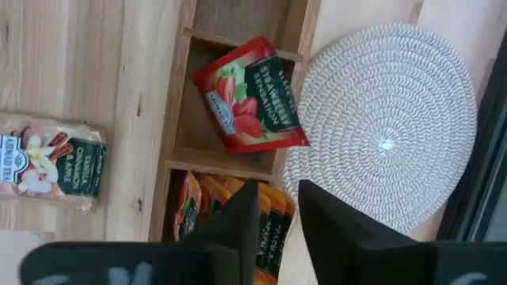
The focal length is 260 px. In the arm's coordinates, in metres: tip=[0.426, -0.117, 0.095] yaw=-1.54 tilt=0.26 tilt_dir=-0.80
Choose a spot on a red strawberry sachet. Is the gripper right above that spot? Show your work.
Red strawberry sachet: at (253, 94)
Where the gripper would land: (251, 155)
Gap right in the image: about -0.001 m
Gap up in the image: about 0.039 m
Image right, in the arm's axes = (cos(yaw), sin(yaw)) = (cos(-1.54), sin(-1.54)) = (0.031, -1.000)
Image up, in the arm's axes = (-sin(yaw), cos(yaw)) = (1.000, 0.031)
Move = gap right * image right + gap up * image up = -0.001 * (0.031, -1.000) + 0.039 * (1.000, 0.031) = (0.039, 0.002) m
New position = tip + move = (0.426, -0.117) + (0.039, 0.002) = (0.465, -0.115) m
Length of the move = sqrt(0.039^2 + 0.002^2) = 0.039 m
Lined up (within 0.02 m)? 0.039 >= 0.02, so no
